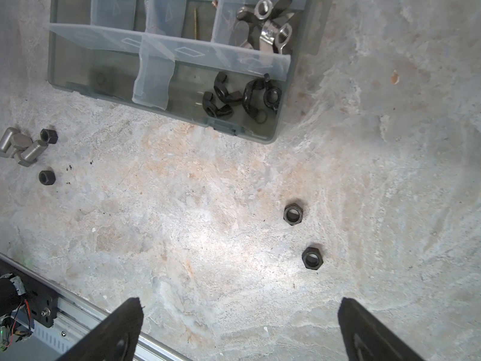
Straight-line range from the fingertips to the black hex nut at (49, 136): sixteen inches.
